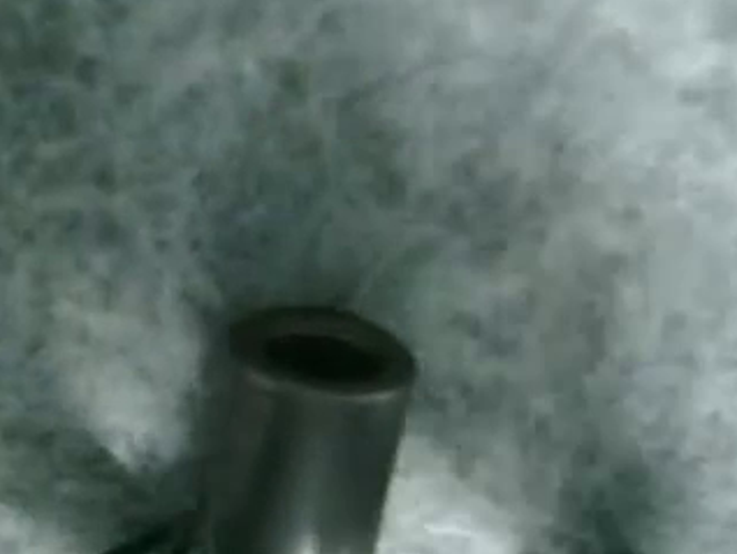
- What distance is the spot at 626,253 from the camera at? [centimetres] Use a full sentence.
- The depth of the spot at 626,253 is 9.7 centimeters.
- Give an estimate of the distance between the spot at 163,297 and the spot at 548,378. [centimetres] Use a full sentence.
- The 3D distance between the spot at 163,297 and the spot at 548,378 comes to 3.8 centimeters.
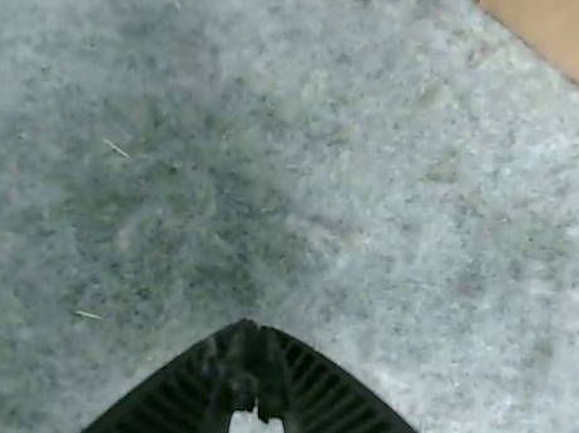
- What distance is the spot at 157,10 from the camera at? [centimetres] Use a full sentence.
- The depth of the spot at 157,10 is 18.6 centimeters.
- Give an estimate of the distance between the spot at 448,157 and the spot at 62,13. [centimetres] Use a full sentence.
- The 3D distance between the spot at 448,157 and the spot at 62,13 comes to 13.2 centimeters.
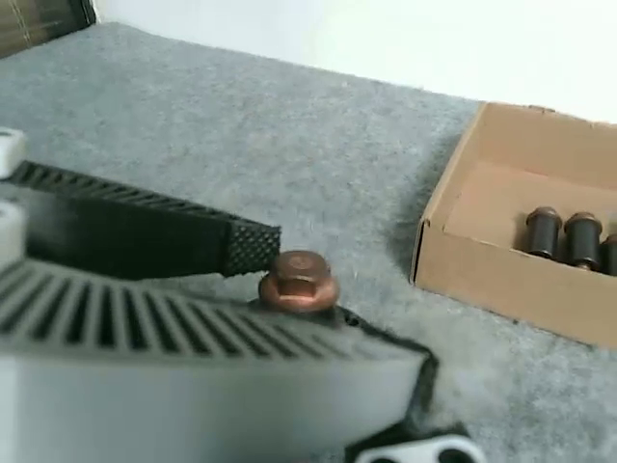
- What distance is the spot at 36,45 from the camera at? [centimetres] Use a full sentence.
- The depth of the spot at 36,45 is 62.4 centimeters.
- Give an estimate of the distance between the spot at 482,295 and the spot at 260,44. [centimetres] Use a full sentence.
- The 3D distance between the spot at 482,295 and the spot at 260,44 comes to 43.1 centimeters.
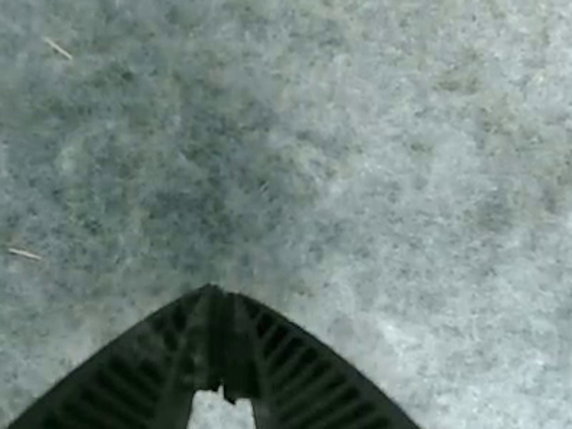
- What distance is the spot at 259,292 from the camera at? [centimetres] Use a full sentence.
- The depth of the spot at 259,292 is 15.2 centimeters.
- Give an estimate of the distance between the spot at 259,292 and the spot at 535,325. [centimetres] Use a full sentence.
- The 3D distance between the spot at 259,292 and the spot at 535,325 comes to 6.9 centimeters.
